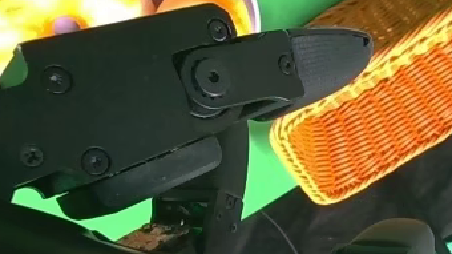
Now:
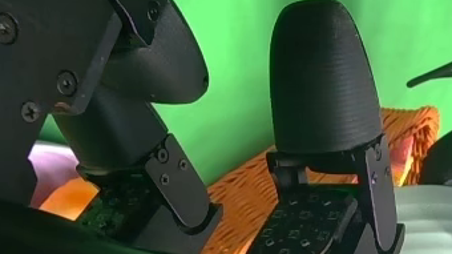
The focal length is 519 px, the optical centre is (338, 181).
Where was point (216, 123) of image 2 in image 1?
out of view
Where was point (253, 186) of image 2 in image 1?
[374, 10]
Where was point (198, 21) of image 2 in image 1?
out of view
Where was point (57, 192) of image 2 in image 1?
out of view
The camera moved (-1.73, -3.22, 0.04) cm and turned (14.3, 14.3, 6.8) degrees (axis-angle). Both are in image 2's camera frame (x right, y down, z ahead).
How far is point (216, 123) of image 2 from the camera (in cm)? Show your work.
In image 1: out of view, so can't triangulate
Depth by eye ≈ 39.4 cm
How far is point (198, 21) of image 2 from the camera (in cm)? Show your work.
In image 1: out of view, so can't triangulate
Depth by eye ≈ 32.4 cm
